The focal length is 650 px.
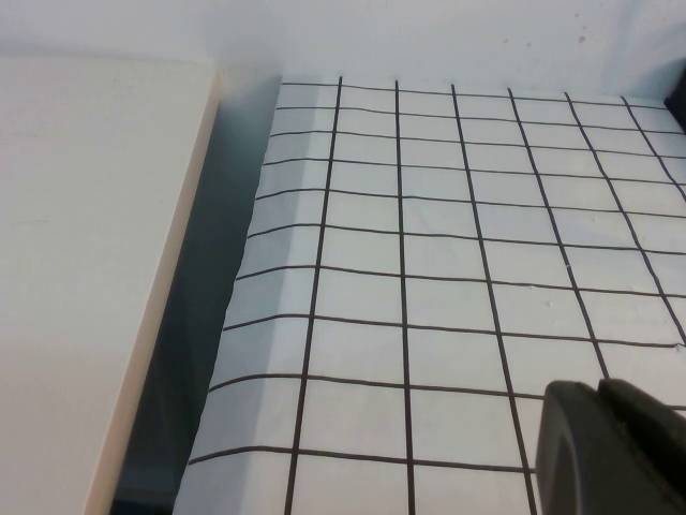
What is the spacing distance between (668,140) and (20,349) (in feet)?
1.782

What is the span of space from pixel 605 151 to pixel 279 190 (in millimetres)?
288

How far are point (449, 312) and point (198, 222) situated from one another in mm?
394

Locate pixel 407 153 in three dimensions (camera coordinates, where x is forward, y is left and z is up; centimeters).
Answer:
(53.5, -5.1, 9.0)

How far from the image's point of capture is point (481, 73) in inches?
24.33

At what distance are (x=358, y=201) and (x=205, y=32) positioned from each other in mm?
232

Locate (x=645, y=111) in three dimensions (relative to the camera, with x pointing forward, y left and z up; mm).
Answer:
(632, -288, 147)

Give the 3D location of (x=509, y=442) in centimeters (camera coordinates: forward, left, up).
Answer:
(33.6, -8.4, -9.2)

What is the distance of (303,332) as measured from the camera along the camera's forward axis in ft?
1.232

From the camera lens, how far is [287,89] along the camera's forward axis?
1.968 feet

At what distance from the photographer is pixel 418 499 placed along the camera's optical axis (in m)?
0.305

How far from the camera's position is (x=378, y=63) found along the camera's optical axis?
0.607 m

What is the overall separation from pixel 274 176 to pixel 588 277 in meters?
0.236

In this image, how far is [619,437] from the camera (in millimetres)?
93

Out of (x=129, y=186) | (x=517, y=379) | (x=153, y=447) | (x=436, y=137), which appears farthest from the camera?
(x=153, y=447)

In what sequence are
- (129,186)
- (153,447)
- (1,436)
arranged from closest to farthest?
1. (1,436)
2. (129,186)
3. (153,447)

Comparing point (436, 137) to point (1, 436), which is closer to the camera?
point (1, 436)

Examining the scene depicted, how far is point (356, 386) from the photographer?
0.352 meters

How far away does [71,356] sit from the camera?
13.15 inches

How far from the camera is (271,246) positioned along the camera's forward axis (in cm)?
43.6

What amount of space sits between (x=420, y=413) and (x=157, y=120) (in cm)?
32.3

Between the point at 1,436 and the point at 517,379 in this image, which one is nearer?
the point at 1,436

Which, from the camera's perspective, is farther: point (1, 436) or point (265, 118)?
point (265, 118)
